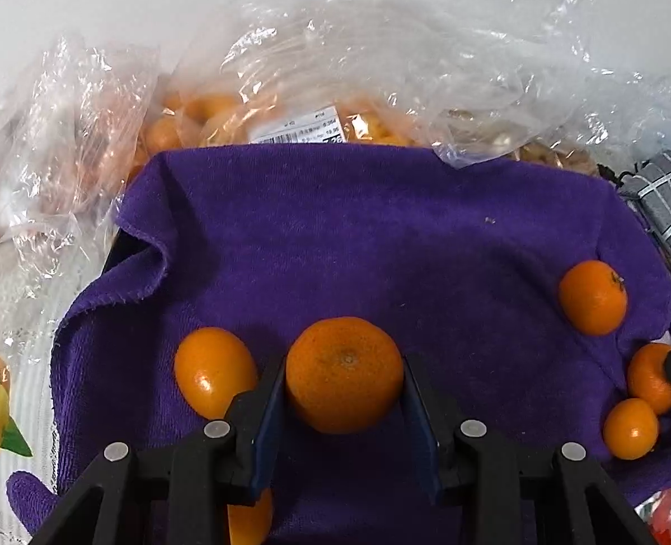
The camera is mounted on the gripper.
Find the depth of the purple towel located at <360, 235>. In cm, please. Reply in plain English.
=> In this image, the depth of the purple towel located at <360, 235> is roughly 18.7 cm.
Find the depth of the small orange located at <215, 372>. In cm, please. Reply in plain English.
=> In this image, the depth of the small orange located at <215, 372> is roughly 11.3 cm.
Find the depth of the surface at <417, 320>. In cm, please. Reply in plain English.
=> In this image, the depth of the surface at <417, 320> is roughly 15.9 cm.
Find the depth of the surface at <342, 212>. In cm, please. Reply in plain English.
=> In this image, the depth of the surface at <342, 212> is roughly 19.2 cm.
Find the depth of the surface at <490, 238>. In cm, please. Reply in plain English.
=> In this image, the depth of the surface at <490, 238> is roughly 19.3 cm.
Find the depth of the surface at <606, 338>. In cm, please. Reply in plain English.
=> In this image, the depth of the surface at <606, 338> is roughly 15.2 cm.
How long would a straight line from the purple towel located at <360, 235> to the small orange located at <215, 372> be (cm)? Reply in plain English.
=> Measured point to point, the purple towel located at <360, 235> and the small orange located at <215, 372> are 10.8 cm apart.
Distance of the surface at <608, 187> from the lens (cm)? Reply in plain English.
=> The range from the camera to the surface at <608, 187> is 19.6 cm.
